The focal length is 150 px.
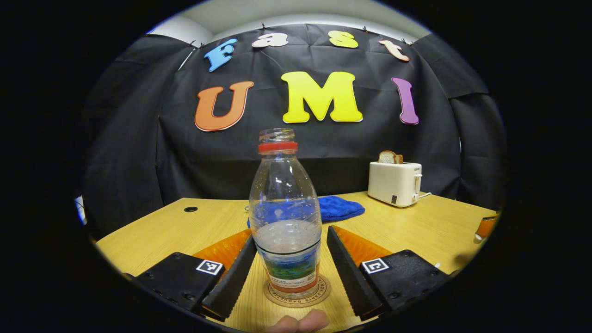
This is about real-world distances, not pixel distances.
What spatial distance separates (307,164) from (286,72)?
1.567ft

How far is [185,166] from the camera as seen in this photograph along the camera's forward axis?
1.745ft

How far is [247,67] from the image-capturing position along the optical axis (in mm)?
543

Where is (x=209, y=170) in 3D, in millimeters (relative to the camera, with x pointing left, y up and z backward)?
(352, -4, -536)

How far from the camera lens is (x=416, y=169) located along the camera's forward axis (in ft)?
1.159

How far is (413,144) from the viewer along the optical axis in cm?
54.5

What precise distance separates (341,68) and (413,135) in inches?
19.82

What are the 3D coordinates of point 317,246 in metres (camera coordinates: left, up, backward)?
(-0.019, -0.073, -0.107)

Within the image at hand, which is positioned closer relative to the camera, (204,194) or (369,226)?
(369,226)

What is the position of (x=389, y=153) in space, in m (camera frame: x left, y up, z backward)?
(-0.346, 0.068, -0.465)

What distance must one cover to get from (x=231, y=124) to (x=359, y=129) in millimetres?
513

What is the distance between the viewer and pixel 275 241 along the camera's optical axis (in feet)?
0.312

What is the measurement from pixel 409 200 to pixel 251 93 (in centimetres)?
75.5

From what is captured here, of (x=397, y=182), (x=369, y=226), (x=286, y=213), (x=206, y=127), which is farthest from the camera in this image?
(x=206, y=127)

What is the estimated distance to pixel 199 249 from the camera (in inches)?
8.07

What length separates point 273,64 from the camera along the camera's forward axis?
53.3 cm

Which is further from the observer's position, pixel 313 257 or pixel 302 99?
pixel 302 99

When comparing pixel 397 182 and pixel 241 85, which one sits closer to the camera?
pixel 397 182

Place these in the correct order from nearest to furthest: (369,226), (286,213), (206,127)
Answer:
(286,213)
(369,226)
(206,127)

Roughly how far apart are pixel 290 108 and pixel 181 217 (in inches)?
22.80

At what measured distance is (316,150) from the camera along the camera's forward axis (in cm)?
53.3

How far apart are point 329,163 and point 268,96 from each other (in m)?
0.396

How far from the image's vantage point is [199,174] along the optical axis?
53.7 centimetres
